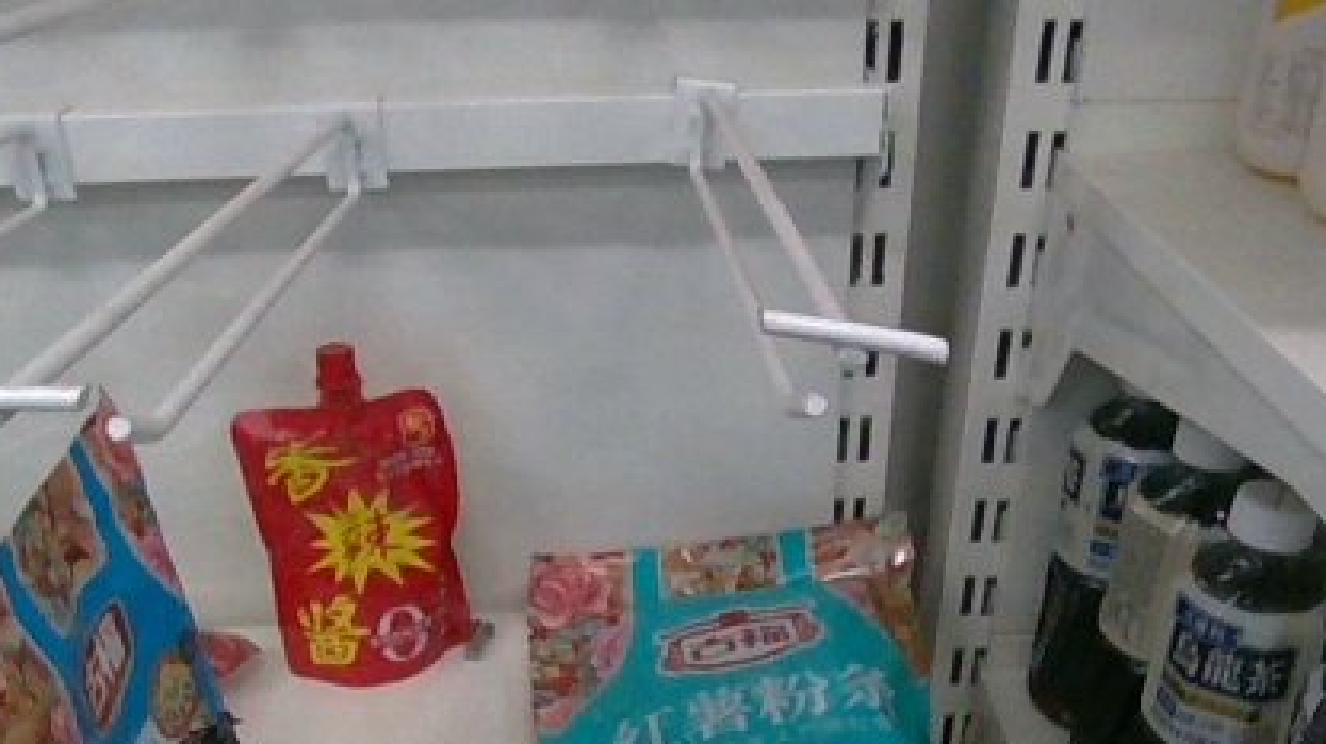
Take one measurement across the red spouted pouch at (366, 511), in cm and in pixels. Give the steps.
Actual size ≈ 9.4 cm
Edges: (262, 536), (458, 489)
Size in pixels = √((458 − 262)² + (536 − 489)²) = 202 px
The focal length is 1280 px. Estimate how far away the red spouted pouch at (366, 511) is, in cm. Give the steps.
Depth = focal length × actual size / size in pixels = 1280 × 9.4 / 202 = 59.6 cm
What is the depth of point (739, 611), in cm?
62.2
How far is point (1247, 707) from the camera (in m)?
0.49
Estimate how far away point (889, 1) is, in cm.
56.0
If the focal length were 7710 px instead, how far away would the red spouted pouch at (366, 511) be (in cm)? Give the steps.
Depth = focal length × actual size / size in pixels = 7710 × 9.4 / 202 = 358.8 cm
